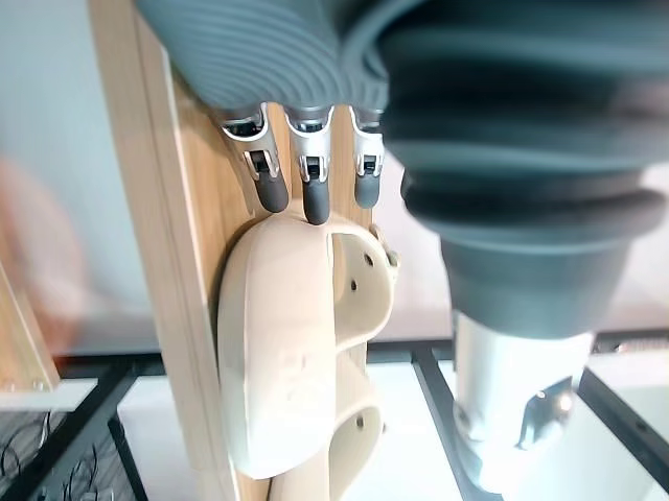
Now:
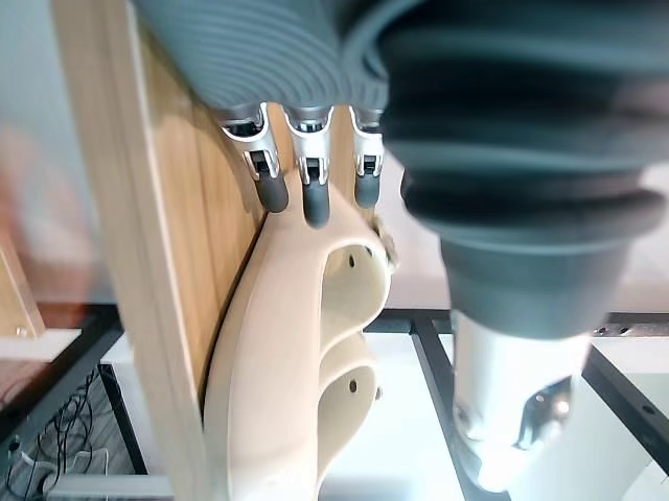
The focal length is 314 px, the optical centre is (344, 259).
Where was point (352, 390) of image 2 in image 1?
[359, 426]
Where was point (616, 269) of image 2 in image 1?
on the gripper
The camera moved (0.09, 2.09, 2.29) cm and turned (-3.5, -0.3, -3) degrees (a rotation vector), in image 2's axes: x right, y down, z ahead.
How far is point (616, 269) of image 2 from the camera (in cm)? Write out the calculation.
Match in image 1: it moves with the camera, so can't triangulate
Depth ≈ 5.1 cm
